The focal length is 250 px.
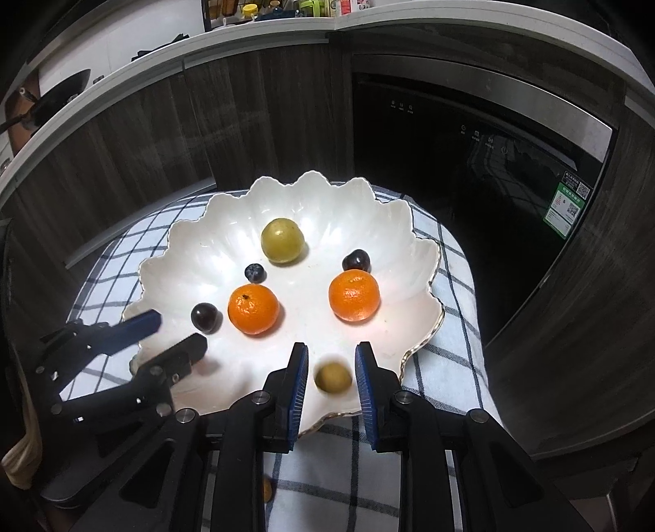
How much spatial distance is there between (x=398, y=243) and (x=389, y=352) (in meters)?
0.105

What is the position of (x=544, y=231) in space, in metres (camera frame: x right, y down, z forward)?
(0.309, -0.073, 0.261)

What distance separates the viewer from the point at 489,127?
0.885ft

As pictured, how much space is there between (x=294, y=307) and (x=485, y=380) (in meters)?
0.197

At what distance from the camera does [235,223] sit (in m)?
0.295

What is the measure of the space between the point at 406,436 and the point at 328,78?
746 mm

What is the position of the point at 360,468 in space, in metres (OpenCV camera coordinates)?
(0.022, 0.139, 0.150)

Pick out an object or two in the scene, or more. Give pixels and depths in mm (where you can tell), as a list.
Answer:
- small orange fruit [267, 489]
- blurred small yellow-green fruit [333, 379]: 158 mm
- white scalloped bowl [193, 246]: 268 mm

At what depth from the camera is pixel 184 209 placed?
399mm

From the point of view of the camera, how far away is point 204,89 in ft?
1.331

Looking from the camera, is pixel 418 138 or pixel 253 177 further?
pixel 253 177

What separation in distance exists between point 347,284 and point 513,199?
30.8cm

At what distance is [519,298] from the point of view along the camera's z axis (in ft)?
1.148

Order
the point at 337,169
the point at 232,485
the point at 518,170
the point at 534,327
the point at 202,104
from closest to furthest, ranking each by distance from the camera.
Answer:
the point at 232,485 → the point at 518,170 → the point at 534,327 → the point at 202,104 → the point at 337,169

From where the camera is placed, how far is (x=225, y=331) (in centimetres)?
23.2

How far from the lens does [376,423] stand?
0.068 metres

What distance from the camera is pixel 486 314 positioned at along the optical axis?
17.86 inches

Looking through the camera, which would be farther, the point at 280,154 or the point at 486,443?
the point at 280,154
